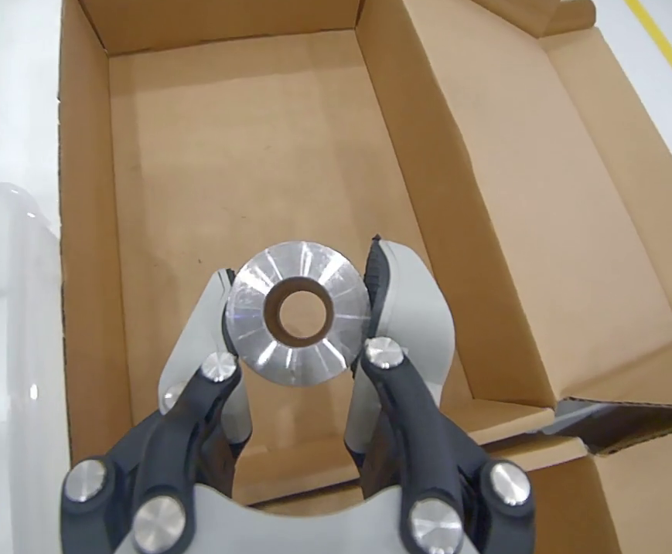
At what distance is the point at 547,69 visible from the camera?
1.101ft

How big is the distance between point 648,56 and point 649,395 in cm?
173.2

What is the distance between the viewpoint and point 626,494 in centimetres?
16.9

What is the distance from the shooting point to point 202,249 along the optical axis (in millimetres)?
238

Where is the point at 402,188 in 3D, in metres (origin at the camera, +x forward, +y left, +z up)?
(0.268, -0.046, 0.064)

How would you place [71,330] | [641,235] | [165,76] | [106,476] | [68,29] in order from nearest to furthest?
[106,476], [71,330], [68,29], [165,76], [641,235]

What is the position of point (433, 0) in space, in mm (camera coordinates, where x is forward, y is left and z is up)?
(255, -69, 198)

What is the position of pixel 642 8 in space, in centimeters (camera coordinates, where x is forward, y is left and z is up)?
(138.7, -122.2, 106.9)

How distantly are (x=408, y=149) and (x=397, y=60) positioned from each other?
6.2 cm

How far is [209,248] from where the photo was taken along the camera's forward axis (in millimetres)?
238

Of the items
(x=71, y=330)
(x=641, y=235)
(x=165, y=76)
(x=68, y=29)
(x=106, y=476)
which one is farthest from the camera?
(x=641, y=235)

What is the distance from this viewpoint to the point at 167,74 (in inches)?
10.65

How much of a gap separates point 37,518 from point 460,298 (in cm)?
22.0

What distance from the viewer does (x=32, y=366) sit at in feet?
0.406

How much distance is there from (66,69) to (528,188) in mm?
281

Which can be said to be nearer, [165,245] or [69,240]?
[69,240]

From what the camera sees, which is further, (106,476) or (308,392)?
(308,392)

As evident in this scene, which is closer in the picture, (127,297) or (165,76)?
(127,297)

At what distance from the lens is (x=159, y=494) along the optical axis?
0.199ft

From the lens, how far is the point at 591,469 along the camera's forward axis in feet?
0.551

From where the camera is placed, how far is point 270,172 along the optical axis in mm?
259

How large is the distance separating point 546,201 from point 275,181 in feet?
0.580

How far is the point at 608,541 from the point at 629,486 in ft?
0.089
